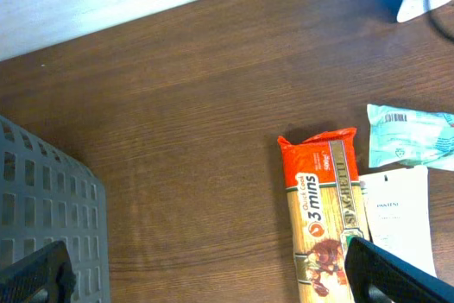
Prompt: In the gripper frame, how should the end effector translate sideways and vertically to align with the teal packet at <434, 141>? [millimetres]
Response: 256 millimetres right / 51 millimetres down

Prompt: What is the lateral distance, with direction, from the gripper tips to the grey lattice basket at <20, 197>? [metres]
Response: 0.157 metres left

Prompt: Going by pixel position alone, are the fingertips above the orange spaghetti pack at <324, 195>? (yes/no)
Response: no

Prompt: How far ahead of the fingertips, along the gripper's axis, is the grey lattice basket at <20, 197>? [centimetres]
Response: approx. 12.1 centimetres

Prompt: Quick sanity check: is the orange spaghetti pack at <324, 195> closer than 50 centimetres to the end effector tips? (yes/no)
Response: yes

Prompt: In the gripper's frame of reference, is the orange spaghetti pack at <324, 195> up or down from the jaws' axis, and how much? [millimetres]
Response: 109 millimetres down

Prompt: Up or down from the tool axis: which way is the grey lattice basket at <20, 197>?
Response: down

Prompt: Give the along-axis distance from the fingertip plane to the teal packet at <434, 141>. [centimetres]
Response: approx. 22.1 centimetres

